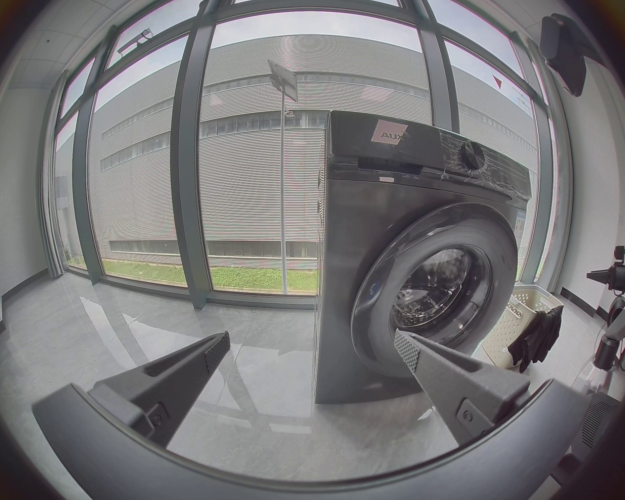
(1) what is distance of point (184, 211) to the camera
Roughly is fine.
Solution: 82 centimeters.
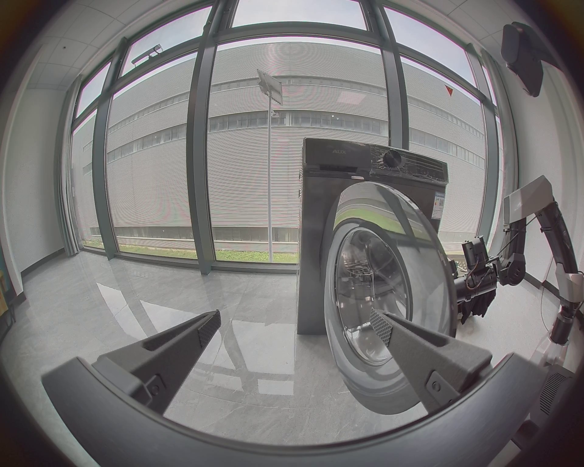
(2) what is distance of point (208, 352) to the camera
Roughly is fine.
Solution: 56 centimeters.
